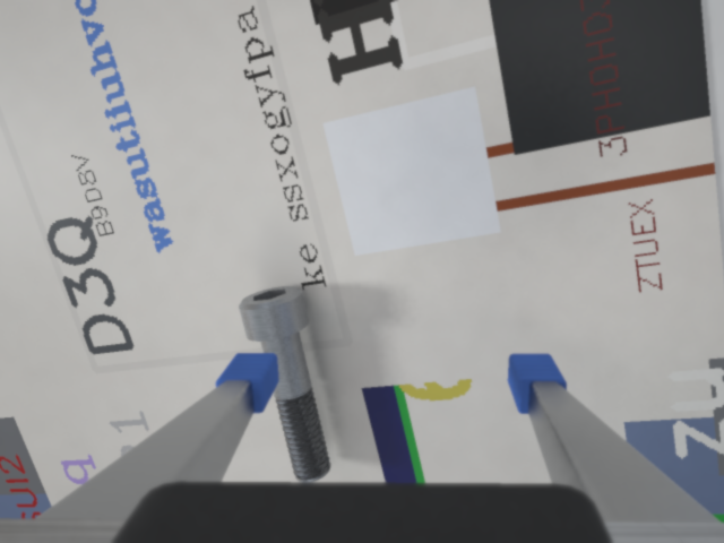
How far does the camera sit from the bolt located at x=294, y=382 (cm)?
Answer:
21.9 cm
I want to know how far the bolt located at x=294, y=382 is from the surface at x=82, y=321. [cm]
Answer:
11.8 cm
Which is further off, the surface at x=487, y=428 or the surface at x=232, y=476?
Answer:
the surface at x=232, y=476
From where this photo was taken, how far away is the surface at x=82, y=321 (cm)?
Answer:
27.0 cm
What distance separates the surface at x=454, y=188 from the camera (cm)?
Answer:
19.6 cm
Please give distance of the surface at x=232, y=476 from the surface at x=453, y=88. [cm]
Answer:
20.3 cm
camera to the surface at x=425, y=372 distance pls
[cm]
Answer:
22.0 cm
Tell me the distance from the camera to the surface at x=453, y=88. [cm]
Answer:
18.6 cm
